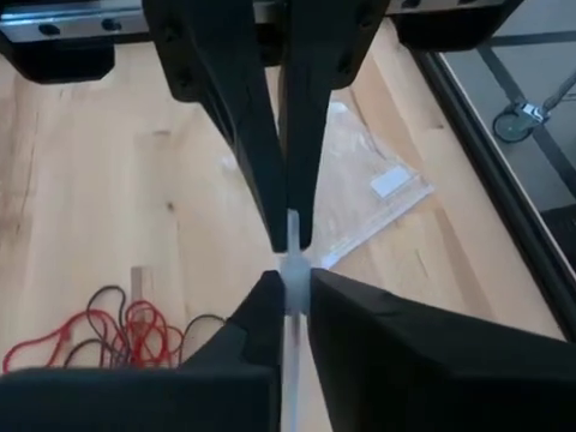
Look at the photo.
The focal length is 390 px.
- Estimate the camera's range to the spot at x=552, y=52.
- 178 cm
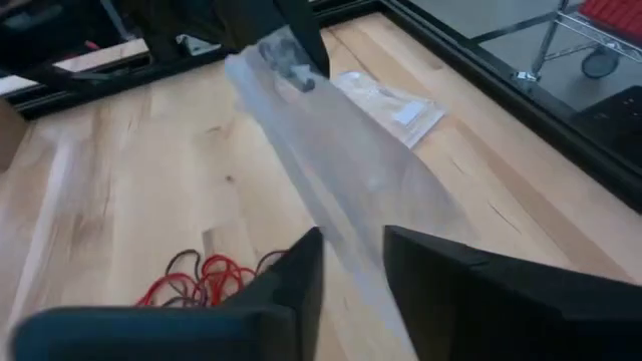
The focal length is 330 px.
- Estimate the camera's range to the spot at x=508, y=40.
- 175 cm
